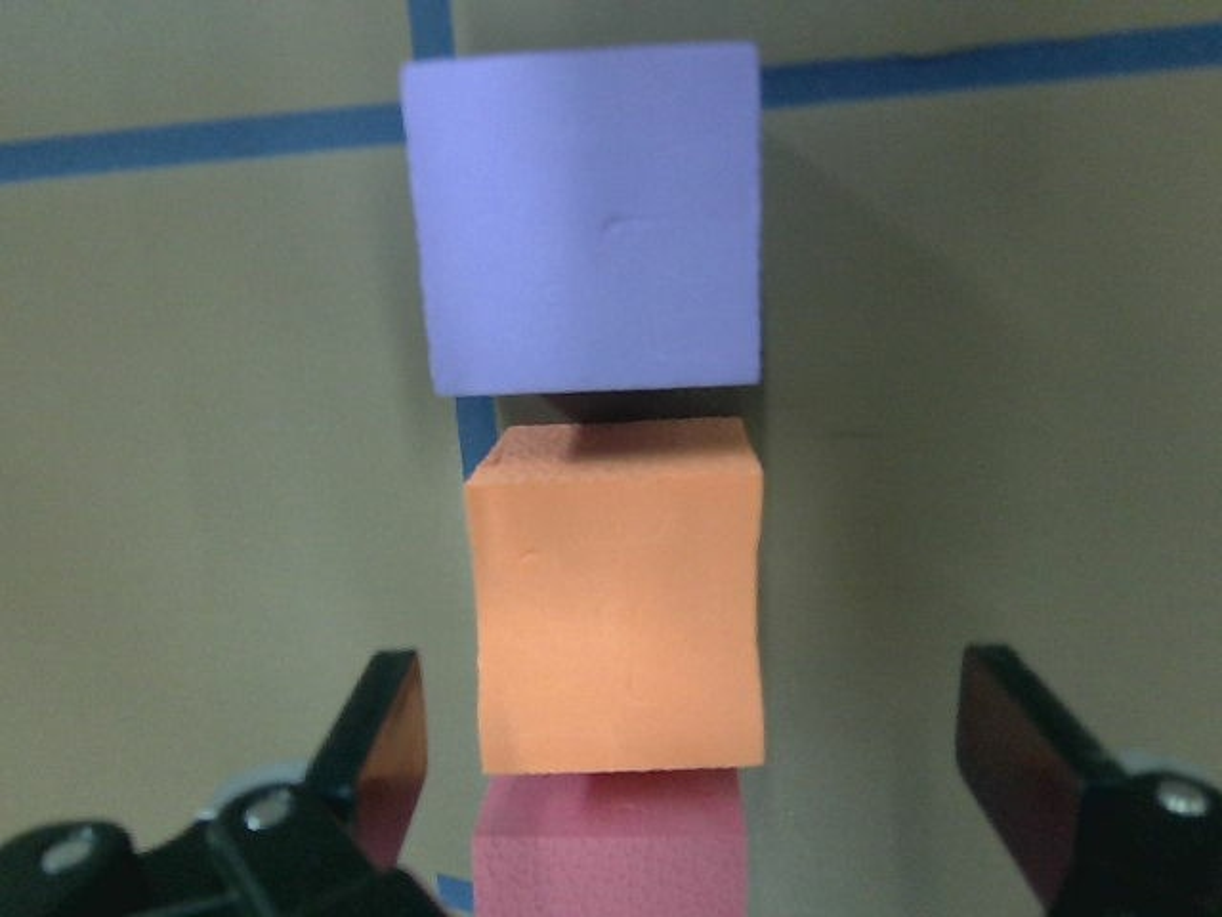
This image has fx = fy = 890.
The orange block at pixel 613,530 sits 173 millimetres from the camera.
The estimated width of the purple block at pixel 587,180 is 60 millimetres.
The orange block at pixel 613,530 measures 55 millimetres across.
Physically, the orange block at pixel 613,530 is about 77 millimetres in length.
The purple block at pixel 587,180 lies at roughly 154 millimetres from the camera.
